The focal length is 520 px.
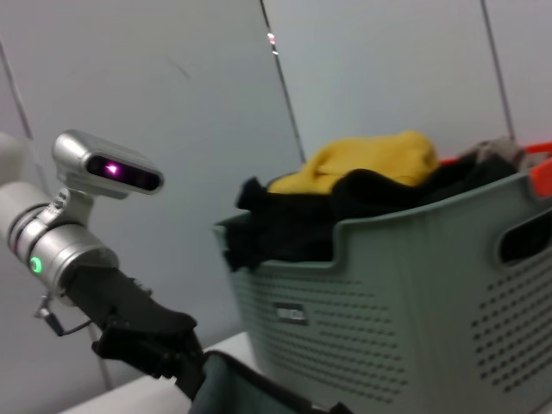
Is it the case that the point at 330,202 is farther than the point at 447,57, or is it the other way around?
the point at 447,57

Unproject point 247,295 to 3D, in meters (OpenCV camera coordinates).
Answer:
(-0.038, 0.097, 0.585)

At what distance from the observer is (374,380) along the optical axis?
0.441 meters

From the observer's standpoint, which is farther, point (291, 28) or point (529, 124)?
point (291, 28)

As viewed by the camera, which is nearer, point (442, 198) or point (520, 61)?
point (442, 198)

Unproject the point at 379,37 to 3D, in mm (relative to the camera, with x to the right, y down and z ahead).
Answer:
(127, -223, 684)

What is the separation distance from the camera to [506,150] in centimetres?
49.1

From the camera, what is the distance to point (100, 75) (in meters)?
0.738

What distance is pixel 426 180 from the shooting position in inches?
16.91

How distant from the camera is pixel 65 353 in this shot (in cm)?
72.1

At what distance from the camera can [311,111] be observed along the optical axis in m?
0.840

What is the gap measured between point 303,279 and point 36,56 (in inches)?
19.30

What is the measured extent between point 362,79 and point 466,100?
0.553 feet

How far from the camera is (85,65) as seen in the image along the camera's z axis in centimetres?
72.8

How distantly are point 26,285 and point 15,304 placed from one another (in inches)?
1.06

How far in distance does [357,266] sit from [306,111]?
48.3 cm

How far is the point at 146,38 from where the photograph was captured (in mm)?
768

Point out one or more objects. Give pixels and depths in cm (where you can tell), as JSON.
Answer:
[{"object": "storage box", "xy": [414, 293], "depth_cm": 38.6}, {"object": "towel", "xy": [250, 390]}]
